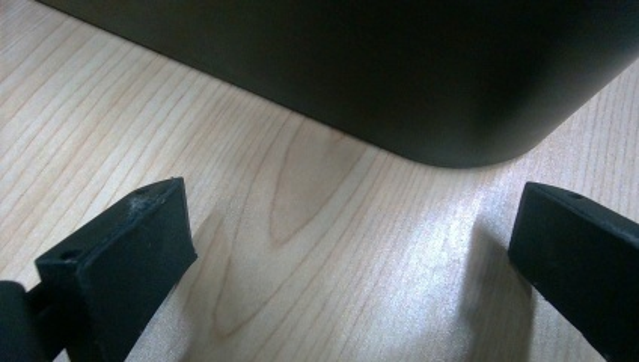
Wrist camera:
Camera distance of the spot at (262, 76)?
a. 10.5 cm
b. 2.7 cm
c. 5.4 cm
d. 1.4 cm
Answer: a.
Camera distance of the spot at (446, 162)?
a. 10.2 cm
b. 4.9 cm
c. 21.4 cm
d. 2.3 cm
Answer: a.
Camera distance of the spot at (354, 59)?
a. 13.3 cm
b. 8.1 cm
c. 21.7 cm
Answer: b.
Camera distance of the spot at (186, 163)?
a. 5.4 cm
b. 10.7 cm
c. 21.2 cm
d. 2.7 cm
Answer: b.
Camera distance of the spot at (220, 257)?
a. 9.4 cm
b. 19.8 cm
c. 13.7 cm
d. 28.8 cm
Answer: a.
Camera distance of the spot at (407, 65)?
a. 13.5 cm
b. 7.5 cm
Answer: b.
